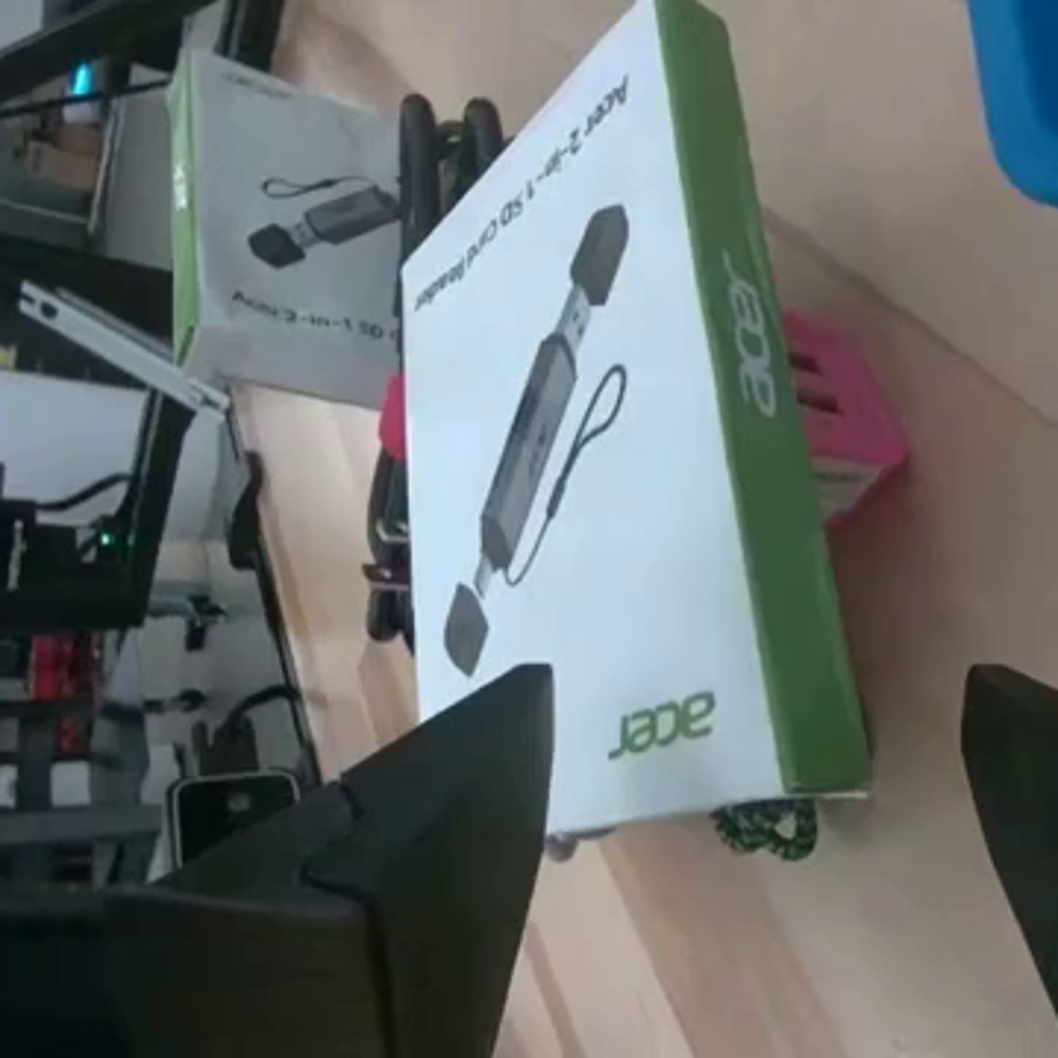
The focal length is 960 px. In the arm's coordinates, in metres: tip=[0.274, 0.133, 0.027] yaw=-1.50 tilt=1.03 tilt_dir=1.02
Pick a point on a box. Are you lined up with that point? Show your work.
Box: at (618, 524)
Spot straight below the gripper: (762, 700)
Gap right in the picture ≈ -0.024 m
Gap up in the picture ≈ 0.024 m
Picture right, in the arm's axes = (cos(yaw), sin(yaw)) = (cos(-1.50), sin(-1.50)) = (0.071, -0.997)
Picture up, in the arm's axes = (-sin(yaw), cos(yaw)) = (0.997, 0.071)
Move = gap right × picture right + gap up × picture up = -0.024 × (0.071, -0.997) + 0.024 × (0.997, 0.071) = (0.022, 0.026) m
New position = tip + move = (0.274, 0.133) + (0.022, 0.026) = (0.296, 0.159) m
Length of the move = √(0.022² + 0.026²) = 0.034 m
Lined up (within 0.02 m)? 0.034 ≥ 0.02, so no
